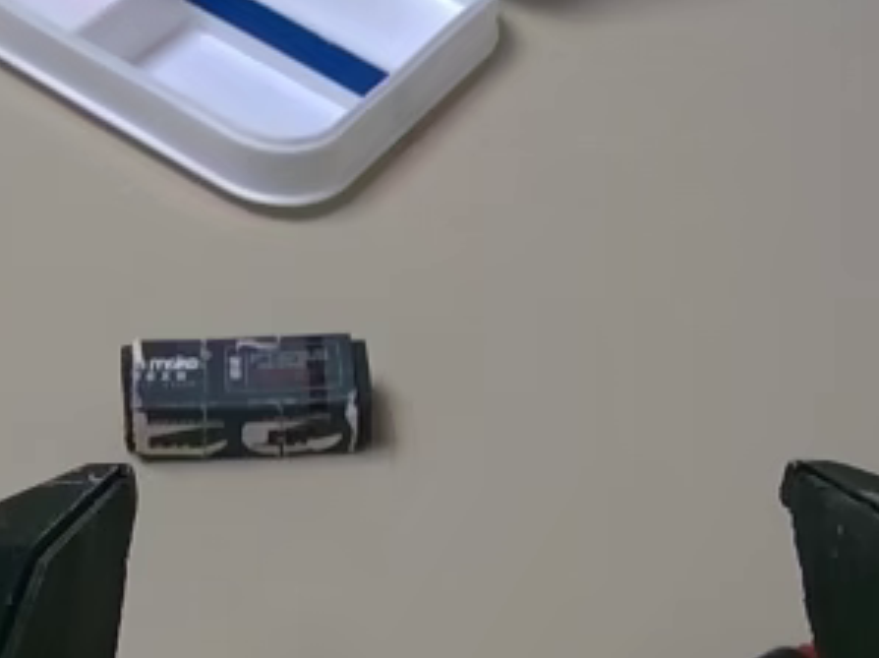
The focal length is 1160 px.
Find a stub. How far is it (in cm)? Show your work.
Pixel: (216, 396)
Opposite edges: (126, 401), (370, 393)
Size in pixels = sqrt((370 - 126)^2 + (401 - 393)^2) = 244 px
Physical size: about 4.1 cm
Depth = focal length * physical size / size in pixels = 1160 * 4.1 / 244 = 19.5 cm
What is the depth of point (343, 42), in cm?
25.6
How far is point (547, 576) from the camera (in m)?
0.195
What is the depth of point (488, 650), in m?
0.187
